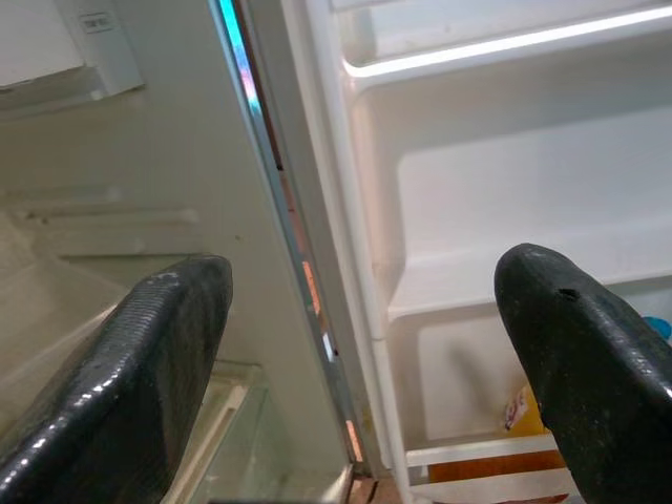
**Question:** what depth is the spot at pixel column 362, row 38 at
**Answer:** Roughly 12.3 in from the viewpoint.

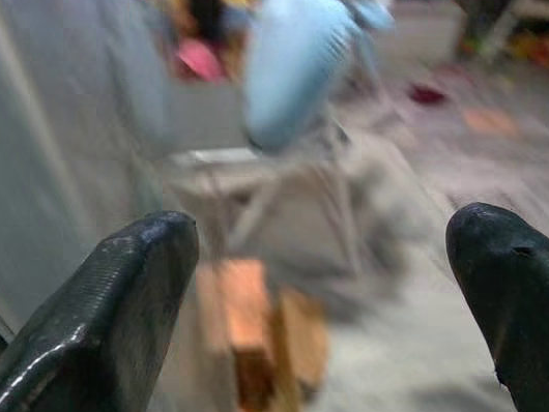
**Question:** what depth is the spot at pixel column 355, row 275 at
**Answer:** Roughly 42.5 in from the viewpoint.

